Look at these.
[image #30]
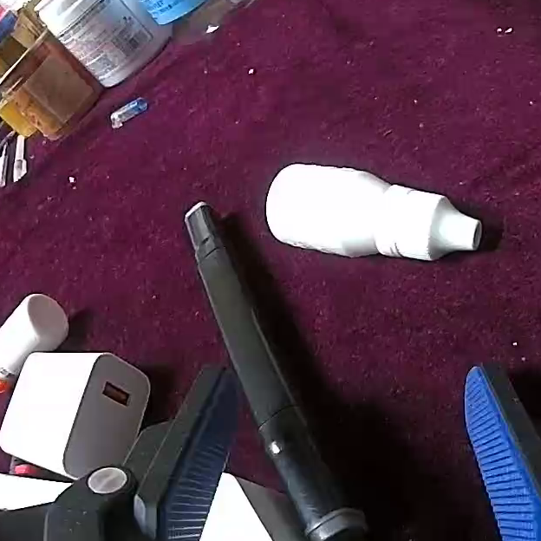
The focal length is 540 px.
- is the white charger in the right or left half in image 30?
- Left
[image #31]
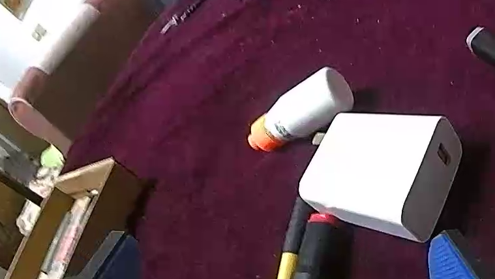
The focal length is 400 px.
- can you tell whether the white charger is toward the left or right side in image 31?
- Right
